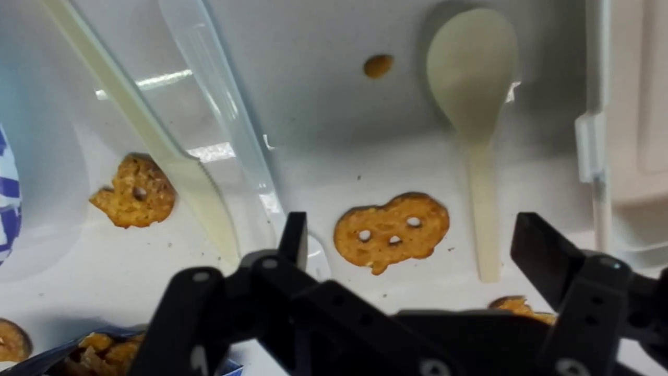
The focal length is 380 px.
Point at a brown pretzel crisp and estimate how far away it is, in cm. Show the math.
Pixel: (385, 228)
Edge pixels: (337, 249), (449, 217)
Size in pixels = √((449 - 337)² + (249 - 217)²) = 116 px
Actual size ≈ 6.1 cm
Depth = focal length · actual size / size in pixels = 380 · 6.1 / 116 = 20.0 cm
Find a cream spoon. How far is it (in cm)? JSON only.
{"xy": [472, 68], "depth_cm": 16.7}
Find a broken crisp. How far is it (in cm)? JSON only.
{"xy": [150, 206], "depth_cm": 18.8}
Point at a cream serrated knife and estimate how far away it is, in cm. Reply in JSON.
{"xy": [201, 190], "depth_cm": 18.9}
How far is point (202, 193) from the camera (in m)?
0.190
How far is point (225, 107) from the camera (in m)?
0.170
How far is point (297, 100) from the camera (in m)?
0.172
